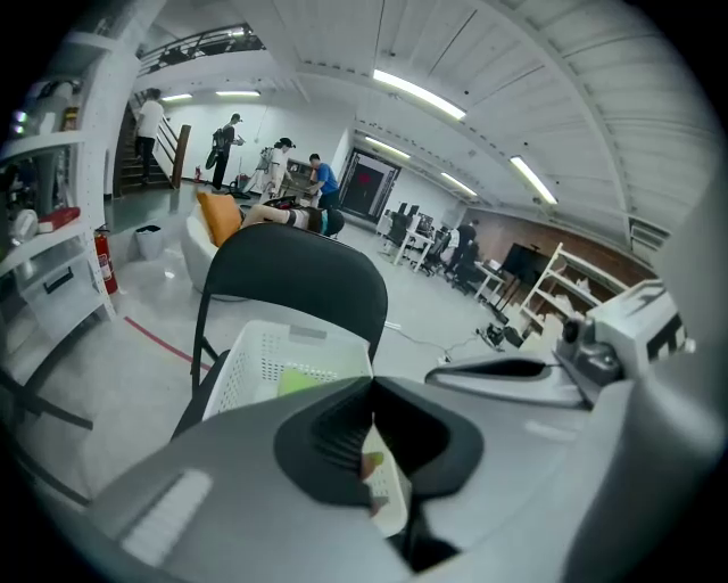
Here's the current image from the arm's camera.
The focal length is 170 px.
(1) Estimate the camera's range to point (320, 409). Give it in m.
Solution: ~0.07 metres
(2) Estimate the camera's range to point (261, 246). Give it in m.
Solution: ~0.34 metres
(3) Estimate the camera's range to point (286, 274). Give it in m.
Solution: ~0.36 metres
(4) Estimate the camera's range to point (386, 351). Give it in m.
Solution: ~1.28 metres
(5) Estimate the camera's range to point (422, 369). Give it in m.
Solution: ~1.24 metres
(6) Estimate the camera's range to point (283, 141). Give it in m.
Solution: ~2.14 metres
